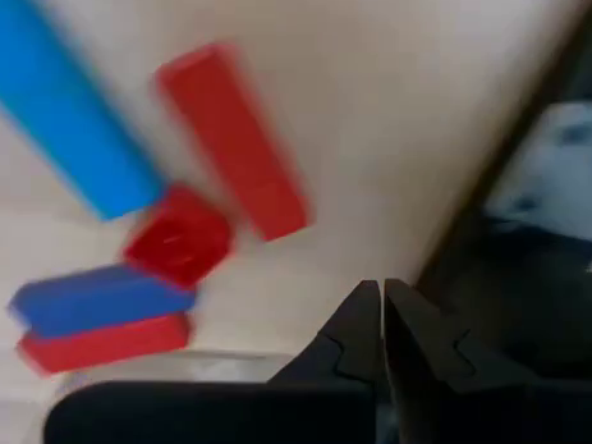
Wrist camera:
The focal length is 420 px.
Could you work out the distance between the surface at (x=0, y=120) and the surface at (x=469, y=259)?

about 18.3 centimetres

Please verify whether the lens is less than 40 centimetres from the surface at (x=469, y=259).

yes

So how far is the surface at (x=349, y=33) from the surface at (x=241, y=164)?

about 6.0 centimetres

